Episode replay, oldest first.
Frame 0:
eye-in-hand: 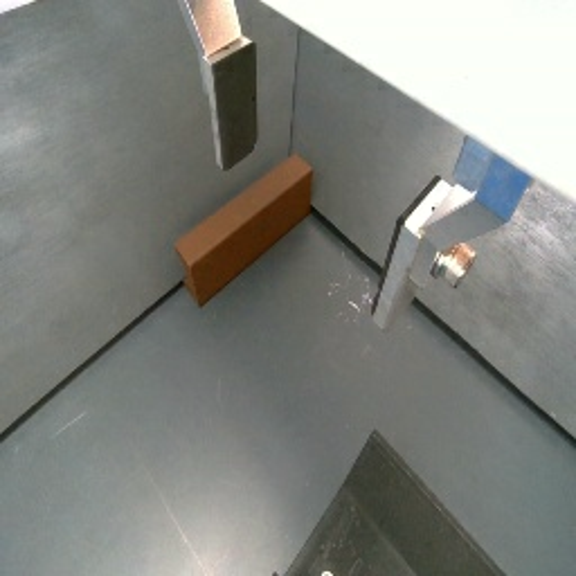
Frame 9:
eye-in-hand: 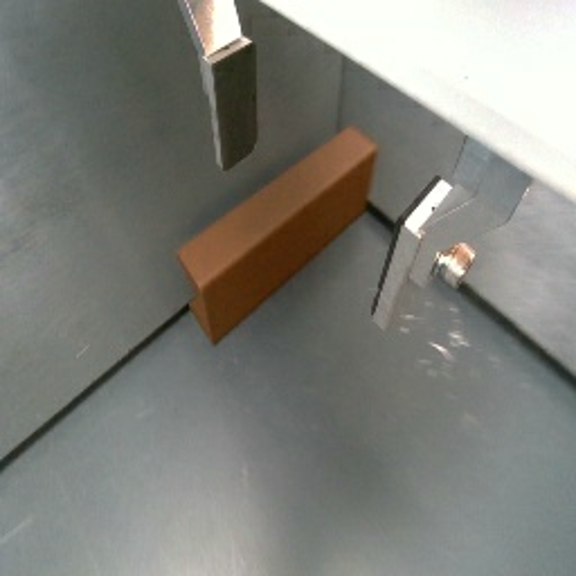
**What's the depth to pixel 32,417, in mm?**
193

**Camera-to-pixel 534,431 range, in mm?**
208

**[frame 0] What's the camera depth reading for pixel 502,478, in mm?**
269

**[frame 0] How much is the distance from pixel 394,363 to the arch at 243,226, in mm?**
166

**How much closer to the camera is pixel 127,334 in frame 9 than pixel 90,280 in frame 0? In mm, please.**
89

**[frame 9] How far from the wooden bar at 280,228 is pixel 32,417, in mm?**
161

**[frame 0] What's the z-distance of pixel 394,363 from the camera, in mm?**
315

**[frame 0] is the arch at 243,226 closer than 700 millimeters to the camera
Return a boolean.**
true

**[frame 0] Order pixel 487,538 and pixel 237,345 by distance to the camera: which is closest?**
pixel 487,538

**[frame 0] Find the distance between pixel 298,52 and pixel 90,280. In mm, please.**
293

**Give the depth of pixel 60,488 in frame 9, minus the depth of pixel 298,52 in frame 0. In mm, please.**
-220

